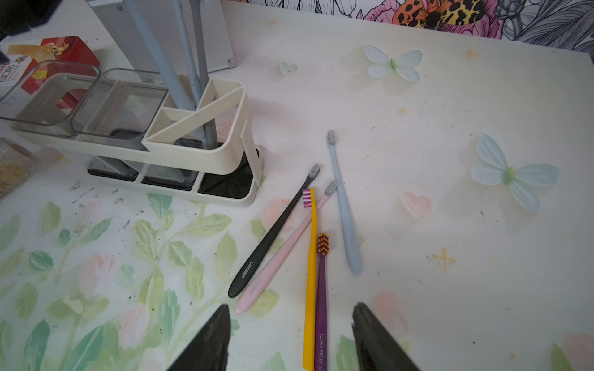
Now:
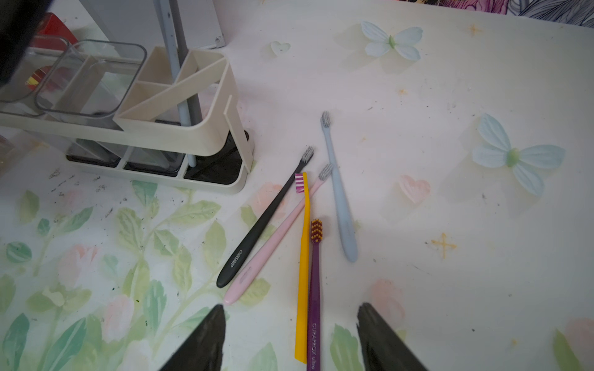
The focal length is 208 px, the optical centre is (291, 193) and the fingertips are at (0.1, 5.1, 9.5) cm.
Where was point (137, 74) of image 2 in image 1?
[162, 101]
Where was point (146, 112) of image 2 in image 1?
[169, 135]
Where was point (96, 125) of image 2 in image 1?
[123, 146]
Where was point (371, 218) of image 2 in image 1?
[374, 232]
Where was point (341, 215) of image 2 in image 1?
[346, 229]
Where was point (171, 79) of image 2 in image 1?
[193, 105]
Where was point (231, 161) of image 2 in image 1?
[243, 176]
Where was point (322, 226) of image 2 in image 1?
[329, 239]
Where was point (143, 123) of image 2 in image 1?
[168, 146]
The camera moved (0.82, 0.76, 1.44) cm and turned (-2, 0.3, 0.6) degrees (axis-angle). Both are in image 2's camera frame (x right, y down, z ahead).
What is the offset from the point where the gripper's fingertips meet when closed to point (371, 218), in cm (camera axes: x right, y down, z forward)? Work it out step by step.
In image 1: (374, 232)
Lens distortion: small
With the camera's turn undone = (374, 232) rotated by (2, -0.3, -0.6) degrees = (373, 224)
Parallax in y = 224 - 218 = 6 px, too small to triangulate
Depth by eye ~ 24.5 cm
Right of the camera ~ 9.4 cm
Down from the camera ~ 2.7 cm
From the fingertips = (right, down, depth) - fingertips = (9.4, 2.7, 24.5) - (0.1, 5.1, 9.5) = (9.3, -2.4, 15.0) cm
Between the fingers? no
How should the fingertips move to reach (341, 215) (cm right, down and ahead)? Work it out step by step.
In image 1: (346, 229)
Lens distortion: small
With the camera's turn undone = (346, 229) rotated by (2, -0.3, -0.6) degrees = (345, 221)
Parallax in y = 221 - 215 = 6 px, too small to triangulate
Depth by eye ~ 24.0 cm
Right of the camera ~ 5.8 cm
Down from the camera ~ 2.3 cm
From the fingertips = (right, down, depth) - fingertips = (5.8, 2.3, 24.0) - (0.1, 5.1, 9.5) = (5.7, -2.8, 14.5) cm
Between the fingers? no
